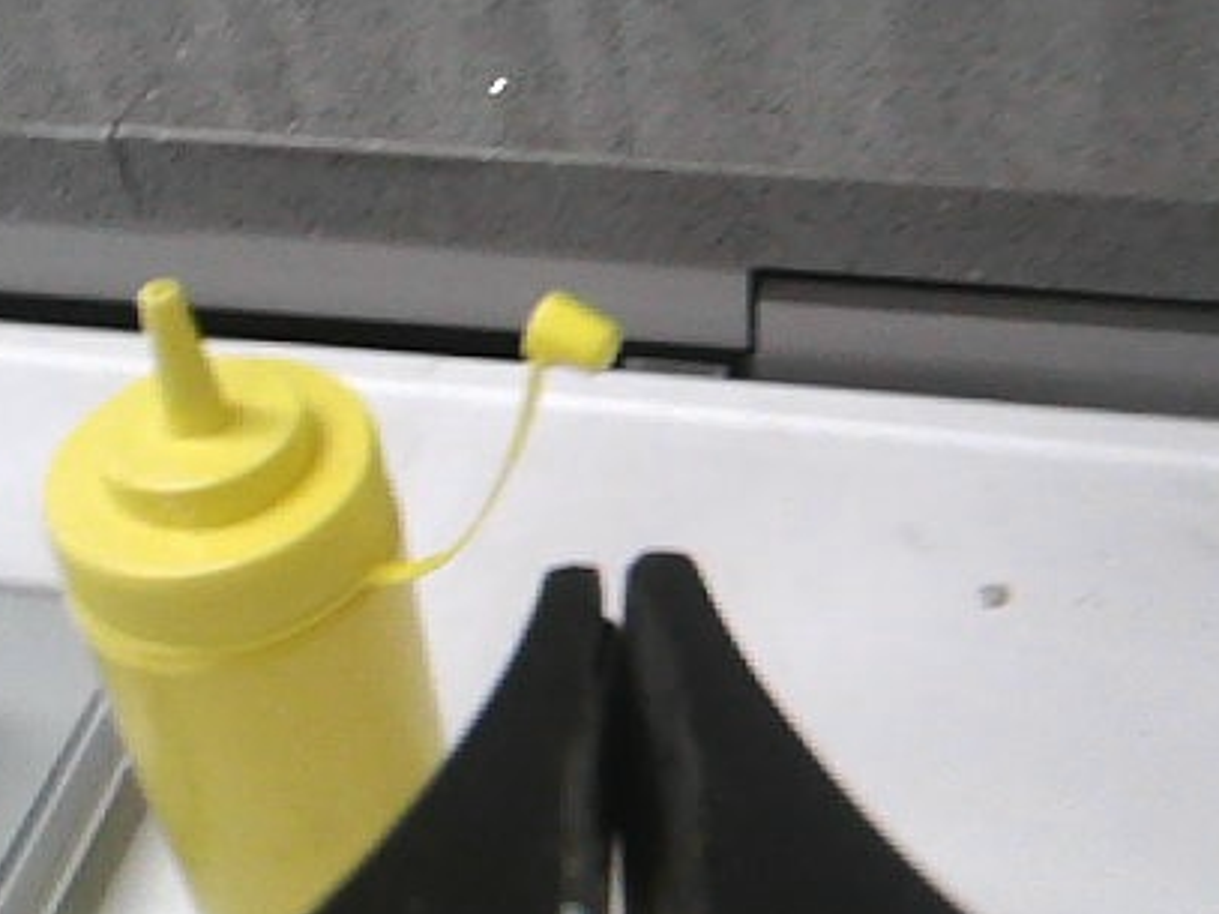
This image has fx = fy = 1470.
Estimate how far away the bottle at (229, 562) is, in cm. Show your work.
Real span ≈ 7.9 cm
Edges: (46, 483), (425, 647)
Apparent span = √((425 - 46)² + (647 - 483)²) = 413 px
Depth = focal length · real span / apparent span = 1470 · 7.9 / 413 = 28.1 cm
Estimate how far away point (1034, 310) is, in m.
0.515
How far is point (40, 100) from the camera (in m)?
0.545
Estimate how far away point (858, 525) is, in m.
0.475
